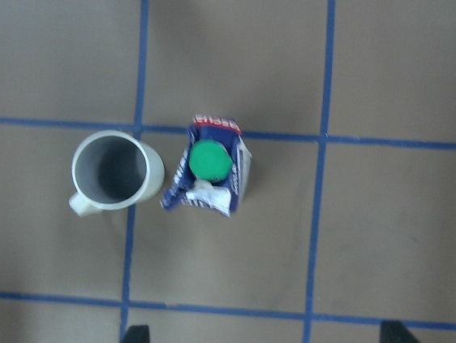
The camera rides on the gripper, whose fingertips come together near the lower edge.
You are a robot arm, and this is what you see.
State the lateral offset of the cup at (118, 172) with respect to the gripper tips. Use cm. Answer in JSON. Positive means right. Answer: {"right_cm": -16.5}
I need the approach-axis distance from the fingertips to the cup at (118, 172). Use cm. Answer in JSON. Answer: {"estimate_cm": 34.1}
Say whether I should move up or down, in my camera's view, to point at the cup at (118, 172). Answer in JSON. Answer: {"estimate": "up"}
